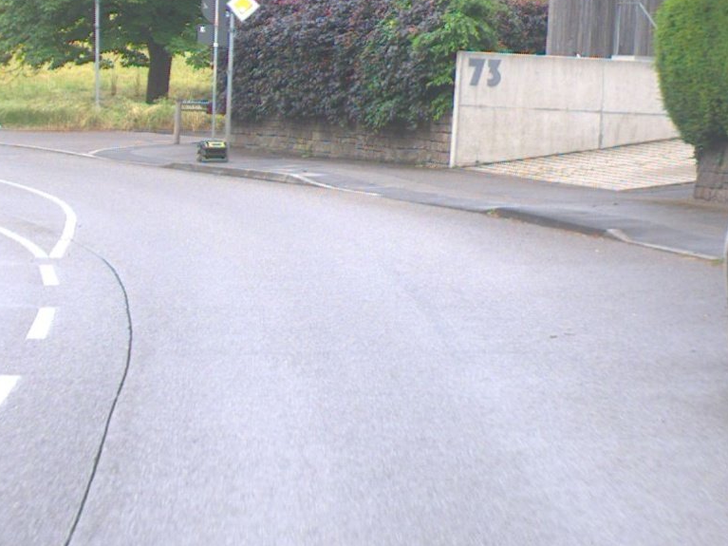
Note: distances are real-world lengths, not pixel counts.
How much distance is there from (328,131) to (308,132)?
1.05 m

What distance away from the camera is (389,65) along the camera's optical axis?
54386mm

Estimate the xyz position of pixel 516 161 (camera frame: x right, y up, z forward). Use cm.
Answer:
(240, 174, 5120)

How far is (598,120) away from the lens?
5201 centimetres

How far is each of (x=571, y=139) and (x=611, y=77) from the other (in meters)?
1.19

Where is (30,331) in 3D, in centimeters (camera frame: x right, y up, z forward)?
(-217, -38, 2118)

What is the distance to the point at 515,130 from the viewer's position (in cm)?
5148

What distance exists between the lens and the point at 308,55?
58696mm

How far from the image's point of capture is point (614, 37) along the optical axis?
6057 cm

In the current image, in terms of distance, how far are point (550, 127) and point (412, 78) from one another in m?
2.78

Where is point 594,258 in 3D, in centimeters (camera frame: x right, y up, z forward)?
(213, 13, 3007)

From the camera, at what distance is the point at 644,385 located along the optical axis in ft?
57.0

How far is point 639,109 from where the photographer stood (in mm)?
52215

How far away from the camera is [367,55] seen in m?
55.5

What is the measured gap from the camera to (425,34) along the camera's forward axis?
173 ft
